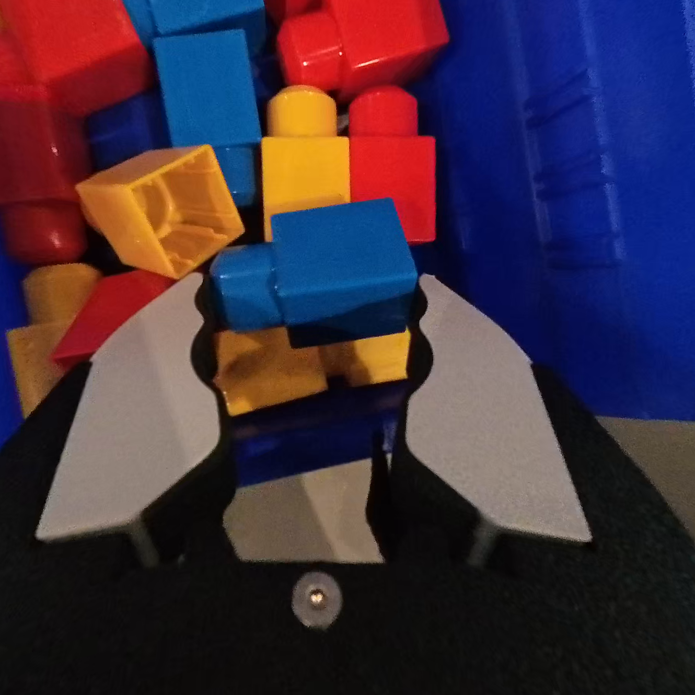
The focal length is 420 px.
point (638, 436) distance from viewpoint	224 millimetres
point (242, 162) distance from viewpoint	143 millimetres
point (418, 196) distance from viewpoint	155 millimetres
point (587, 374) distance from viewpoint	144 millimetres
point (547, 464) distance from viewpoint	75 millimetres
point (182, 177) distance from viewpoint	125 millimetres
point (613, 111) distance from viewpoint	111 millimetres
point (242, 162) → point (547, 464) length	130 millimetres
